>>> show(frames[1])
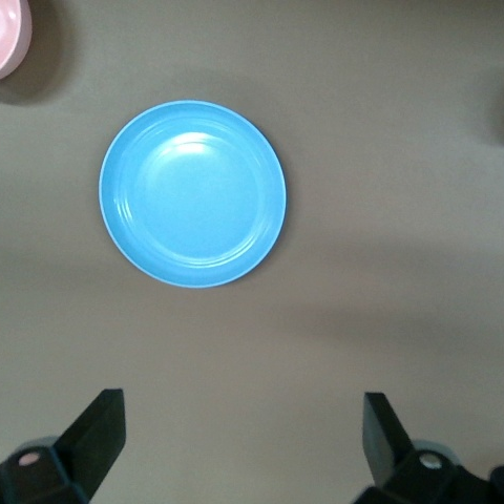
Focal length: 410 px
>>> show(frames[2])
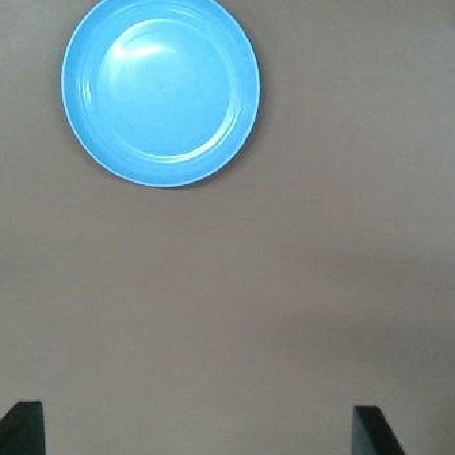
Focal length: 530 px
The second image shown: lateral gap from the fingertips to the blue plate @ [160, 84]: 2.6in to the left.
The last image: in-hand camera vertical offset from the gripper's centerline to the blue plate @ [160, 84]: 6.4in up.
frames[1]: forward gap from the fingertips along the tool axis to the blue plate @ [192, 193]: 11.8in.
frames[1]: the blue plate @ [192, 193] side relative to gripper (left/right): Left.
